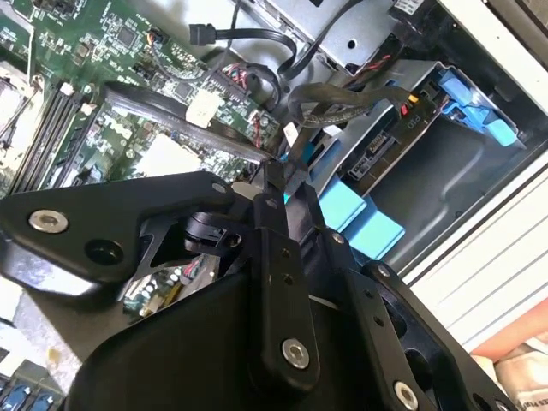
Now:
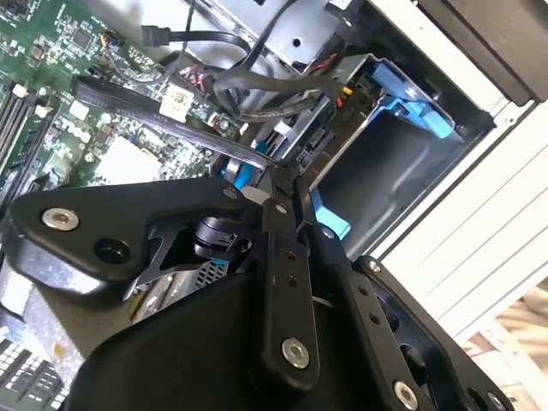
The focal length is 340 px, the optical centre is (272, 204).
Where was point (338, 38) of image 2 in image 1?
[394, 40]
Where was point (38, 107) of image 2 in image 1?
[84, 105]
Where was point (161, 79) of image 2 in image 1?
[203, 76]
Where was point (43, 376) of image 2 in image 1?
hidden
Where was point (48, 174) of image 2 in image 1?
[90, 169]
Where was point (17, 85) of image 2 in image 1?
[64, 83]
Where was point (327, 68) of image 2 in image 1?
[380, 70]
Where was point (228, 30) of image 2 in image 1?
[272, 27]
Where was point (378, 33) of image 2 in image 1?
[444, 38]
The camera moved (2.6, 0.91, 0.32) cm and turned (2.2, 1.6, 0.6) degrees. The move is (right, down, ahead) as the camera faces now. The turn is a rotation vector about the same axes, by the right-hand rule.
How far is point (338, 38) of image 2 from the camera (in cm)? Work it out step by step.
Match in image 1: (394, 40)
Lens distortion: small
Corrected for the turn = (394, 40) rotated by (-2.2, -1.6, -0.6) degrees = (380, 56)
Shift in x = 380 - 338 = 42 px
Pixels from centre = 380 - 272 = 108 px
Depth = (focal length * move right - pixels from centre * move ahead) / shift = (340 * 2.6 - 108 * 0.32) / 42 = (884 - 34.56) / 42 = 849.44 / 42 = 20.2 cm
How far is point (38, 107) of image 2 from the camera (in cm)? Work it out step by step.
Match in image 1: (84, 105)
Lens distortion: small
Corrected for the turn = (84, 105) rotated by (-2.2, -1.6, -0.6) degrees = (72, 120)
Shift in x = 72 - 38 = 34 px
Pixels from centre = 72 - 272 = -200 px
Depth = (focal length * move right - pixels from centre * move ahead) / shift = (340 * 2.6 - (-200) * 0.32) / 34 = (884 - (-64)) / 34 = 948 / 34 = 27.9 cm
